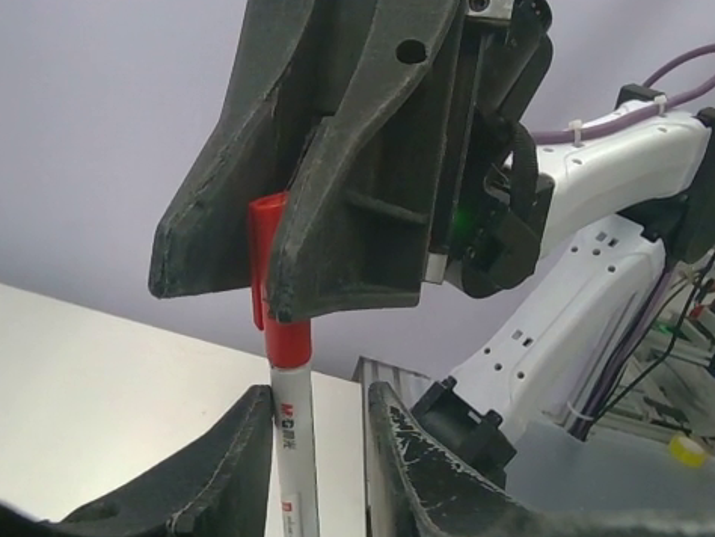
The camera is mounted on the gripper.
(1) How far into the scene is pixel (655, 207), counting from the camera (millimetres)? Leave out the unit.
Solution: 453
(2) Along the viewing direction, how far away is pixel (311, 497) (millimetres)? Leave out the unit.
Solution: 144
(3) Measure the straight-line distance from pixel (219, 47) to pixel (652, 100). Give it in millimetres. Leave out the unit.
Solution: 440
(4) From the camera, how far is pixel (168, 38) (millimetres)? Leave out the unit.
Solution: 643
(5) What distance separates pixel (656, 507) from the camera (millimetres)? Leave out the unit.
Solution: 682
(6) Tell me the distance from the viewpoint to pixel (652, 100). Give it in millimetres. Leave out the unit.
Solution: 428
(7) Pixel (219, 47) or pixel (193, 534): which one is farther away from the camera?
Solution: pixel (219, 47)
